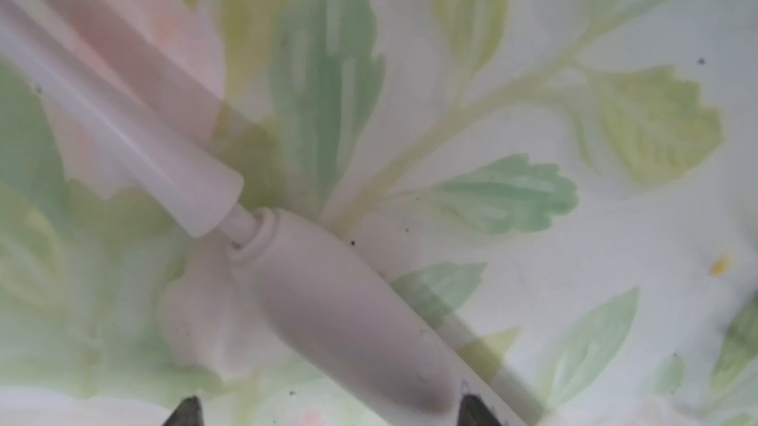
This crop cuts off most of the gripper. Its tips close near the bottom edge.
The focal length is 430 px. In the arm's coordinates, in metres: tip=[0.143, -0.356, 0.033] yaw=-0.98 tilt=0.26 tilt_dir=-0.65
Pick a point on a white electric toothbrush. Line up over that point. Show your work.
White electric toothbrush: pixel (333, 317)
Spot straight below the gripper: (315, 351)
Error right in the picture ≈ 0.000 m
Error up in the picture ≈ 0.027 m
Picture right, in the arm's axes = (cos(yaw), sin(yaw)) = (cos(-0.98), sin(-0.98)) = (0.557, -0.830)
Picture up, in the arm's axes = (-sin(yaw), cos(yaw)) = (0.830, 0.557)
Move = error right · picture right + error up · picture up = 0.000 · (0.557, -0.830) + 0.027 · (0.830, 0.557) = (0.022, 0.015) m
Target = tip + move = (0.143, -0.356) + (0.022, 0.015) = (0.165, -0.341) m
Distance to move = √(0.022² + 0.015²) = 0.027 m
Lined up already (within 0.02 m)? 0.027 ≥ 0.02, so no
